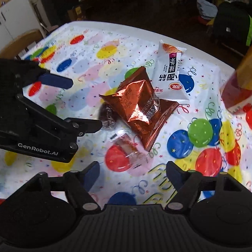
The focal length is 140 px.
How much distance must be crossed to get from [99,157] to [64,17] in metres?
2.357

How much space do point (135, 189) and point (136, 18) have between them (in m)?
2.172

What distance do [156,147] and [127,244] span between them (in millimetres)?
182

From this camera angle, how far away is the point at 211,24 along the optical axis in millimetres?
1135

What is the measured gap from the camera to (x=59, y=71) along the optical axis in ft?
0.986

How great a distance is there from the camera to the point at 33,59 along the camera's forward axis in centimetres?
34.4

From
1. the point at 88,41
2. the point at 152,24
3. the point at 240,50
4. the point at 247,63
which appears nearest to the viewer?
the point at 247,63

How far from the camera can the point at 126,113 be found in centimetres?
19.1

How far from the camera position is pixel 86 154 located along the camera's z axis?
21.6 centimetres

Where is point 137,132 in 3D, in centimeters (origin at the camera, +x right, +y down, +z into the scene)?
(1.6, 1.0, 20.1)

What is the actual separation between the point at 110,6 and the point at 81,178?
285.3cm

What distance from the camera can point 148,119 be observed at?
0.190 meters

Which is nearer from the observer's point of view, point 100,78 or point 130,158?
point 130,158

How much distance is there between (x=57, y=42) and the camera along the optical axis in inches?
14.25

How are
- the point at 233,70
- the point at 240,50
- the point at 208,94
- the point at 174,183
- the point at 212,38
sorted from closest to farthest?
1. the point at 174,183
2. the point at 208,94
3. the point at 233,70
4. the point at 240,50
5. the point at 212,38

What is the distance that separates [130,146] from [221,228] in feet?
0.598

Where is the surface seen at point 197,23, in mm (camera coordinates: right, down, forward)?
(1009, -1506, 1533)

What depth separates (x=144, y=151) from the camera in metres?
0.211

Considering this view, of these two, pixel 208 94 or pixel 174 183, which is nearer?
pixel 174 183

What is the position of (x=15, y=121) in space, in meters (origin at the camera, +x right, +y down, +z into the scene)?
(-0.092, -0.004, 0.095)

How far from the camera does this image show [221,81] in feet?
0.801

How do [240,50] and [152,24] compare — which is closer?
[240,50]

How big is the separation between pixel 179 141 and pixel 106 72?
19.1 cm
